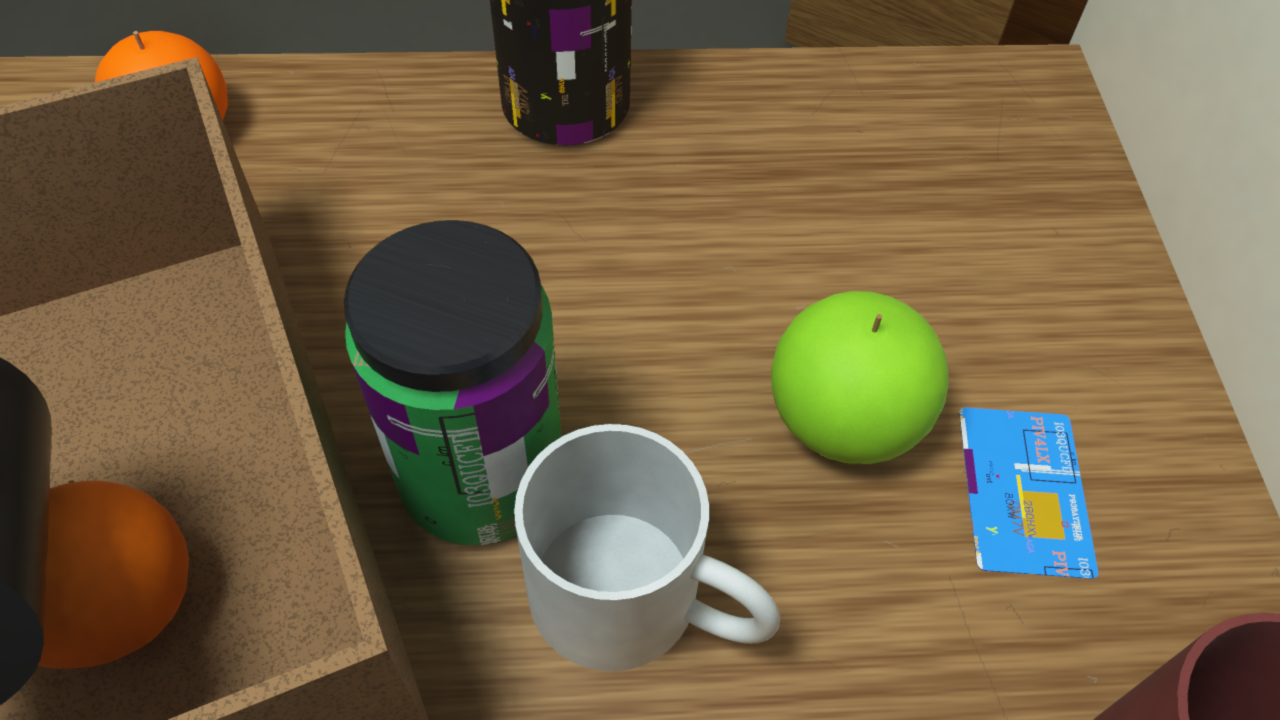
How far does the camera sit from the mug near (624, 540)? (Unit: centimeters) 47.8
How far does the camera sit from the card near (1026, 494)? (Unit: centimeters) 49.9
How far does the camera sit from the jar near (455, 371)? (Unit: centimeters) 36.7
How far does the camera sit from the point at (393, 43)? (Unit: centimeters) 168.9
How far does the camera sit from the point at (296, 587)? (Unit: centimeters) 46.3
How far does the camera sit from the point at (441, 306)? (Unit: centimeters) 38.0
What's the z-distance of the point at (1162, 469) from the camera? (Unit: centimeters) 50.9
